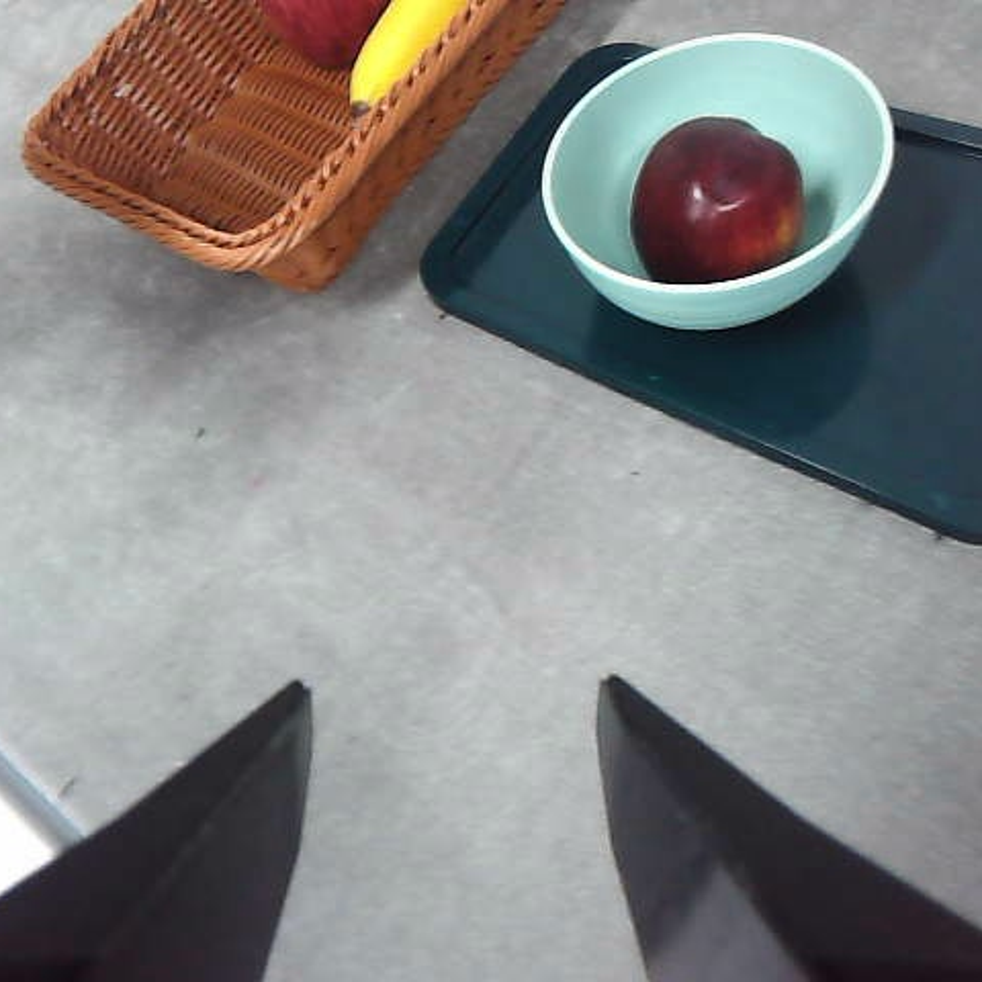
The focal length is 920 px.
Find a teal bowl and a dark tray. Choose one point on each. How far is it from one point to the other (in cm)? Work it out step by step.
Teal bowl: pixel (717, 305), depth ~ 31.5 cm
Dark tray: pixel (927, 387), depth ~ 32.7 cm
Difference in the image plane ~ 8.2 cm
Depth difference = 32.7 - 31.5 = 1.2 cm
Straight-line distance = sqrt(difference in the image plane**2 + depth difference**2) = sqrt(8.2**2 + 1.2**2) = 8.3 cm
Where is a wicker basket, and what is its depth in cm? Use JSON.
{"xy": [240, 156], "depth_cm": 48.9}
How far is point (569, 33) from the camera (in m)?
0.470
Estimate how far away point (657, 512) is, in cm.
33.9
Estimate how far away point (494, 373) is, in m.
0.389
